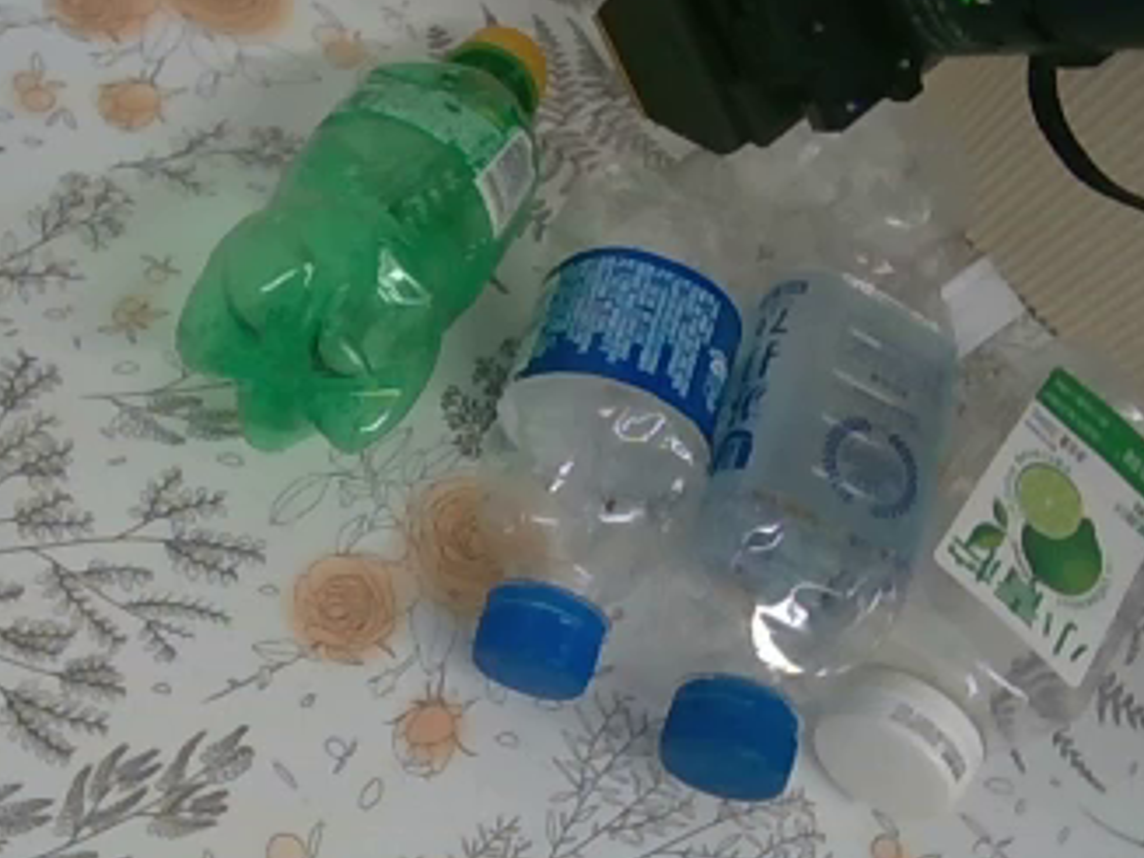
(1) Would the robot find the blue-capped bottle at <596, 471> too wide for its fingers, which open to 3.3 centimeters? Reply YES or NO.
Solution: YES
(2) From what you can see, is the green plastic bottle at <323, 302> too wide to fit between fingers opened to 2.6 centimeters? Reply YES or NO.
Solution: YES
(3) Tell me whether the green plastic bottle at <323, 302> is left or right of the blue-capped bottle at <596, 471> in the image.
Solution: left
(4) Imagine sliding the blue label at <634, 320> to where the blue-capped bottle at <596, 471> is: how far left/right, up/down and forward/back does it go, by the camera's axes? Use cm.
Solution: left: 1.1, down: 3.8, back: 0.7
